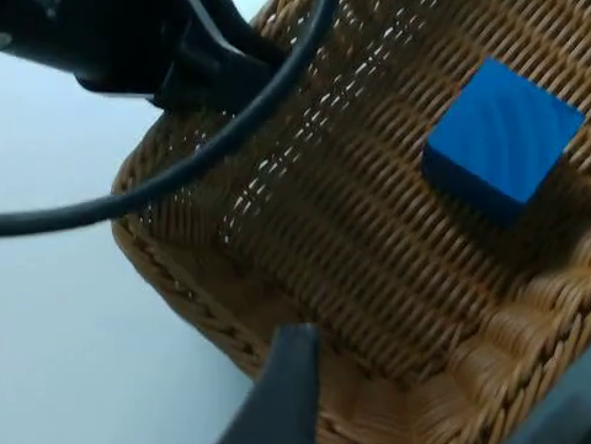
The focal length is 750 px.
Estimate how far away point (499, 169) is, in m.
0.32
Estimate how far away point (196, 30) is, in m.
0.26
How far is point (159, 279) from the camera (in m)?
0.33
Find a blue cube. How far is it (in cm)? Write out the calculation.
Location: (495, 143)
Edge pixels: (459, 197), (535, 86)
Size in pixels = √((535 - 459)² + (197 - 86)²) = 135 px
Physical size ≈ 6.3 cm
Distance from the camera = focal length · physical size / size in pixels = 750 · 6.3 / 135 = 35.0 cm
